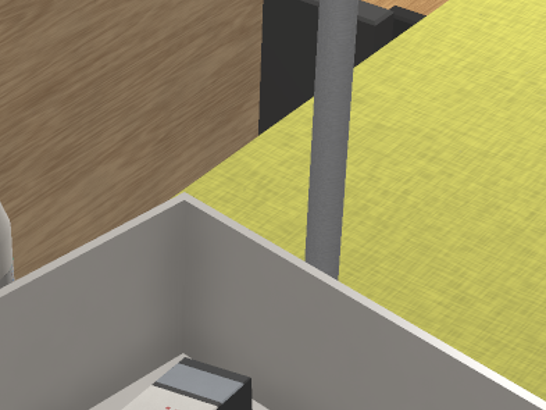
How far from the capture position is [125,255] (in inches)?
38.98

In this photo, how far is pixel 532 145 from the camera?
130.3 cm

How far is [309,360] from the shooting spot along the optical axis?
3.231 ft

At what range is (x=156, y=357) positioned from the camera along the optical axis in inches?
41.55

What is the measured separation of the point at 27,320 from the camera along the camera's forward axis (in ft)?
3.112

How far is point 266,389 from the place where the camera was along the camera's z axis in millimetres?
1027

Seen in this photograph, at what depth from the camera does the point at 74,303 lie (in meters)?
0.973
